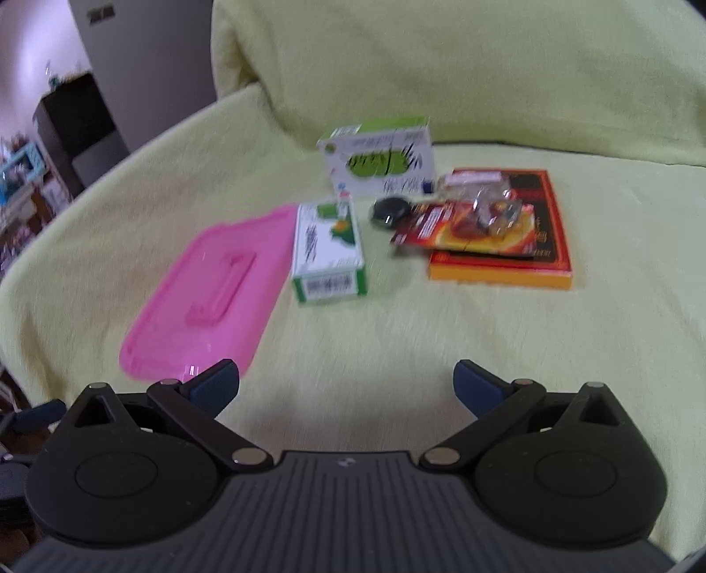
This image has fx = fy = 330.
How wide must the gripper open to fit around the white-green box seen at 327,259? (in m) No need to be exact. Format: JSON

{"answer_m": 0.06}

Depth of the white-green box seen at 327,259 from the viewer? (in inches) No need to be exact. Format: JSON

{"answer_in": 10}

